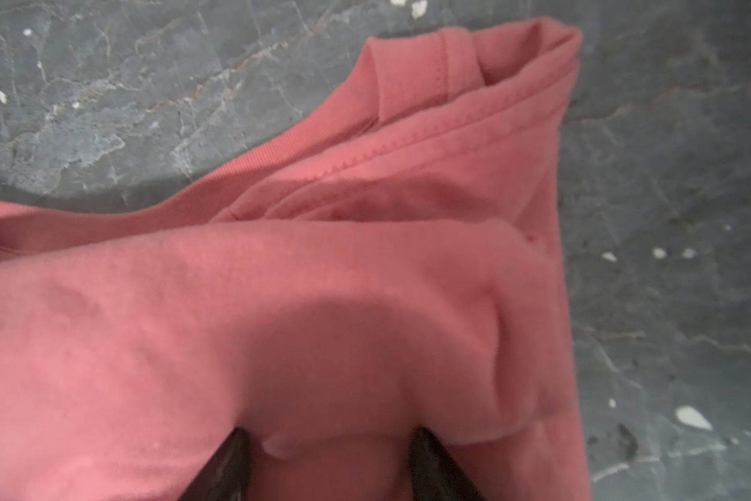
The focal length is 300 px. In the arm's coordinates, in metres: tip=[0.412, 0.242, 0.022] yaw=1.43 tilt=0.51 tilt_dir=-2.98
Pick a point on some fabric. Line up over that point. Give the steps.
Fabric: at (129, 341)
Spot straight below the gripper: (334, 424)
Gap right in the picture ~ -0.059 m
Gap up in the picture ~ 0.030 m
Picture right, in the arm's axes = (cos(yaw), sin(yaw)) = (cos(1.43), sin(1.43)) = (0.140, 0.990)
Picture up, in the arm's axes = (-sin(yaw), cos(yaw)) = (-0.990, 0.140)
Move = gap right * picture right + gap up * picture up = -0.059 * (0.140, 0.990) + 0.030 * (-0.990, 0.140) = (-0.038, -0.054) m
New position = tip + move = (0.412, 0.242) + (-0.038, -0.054) = (0.374, 0.188) m
Length of the move = sqrt((-0.038)**2 + (-0.054)**2) = 0.066 m
Lined up before moving (within 0.02 m)? 0.066 >= 0.02, so no
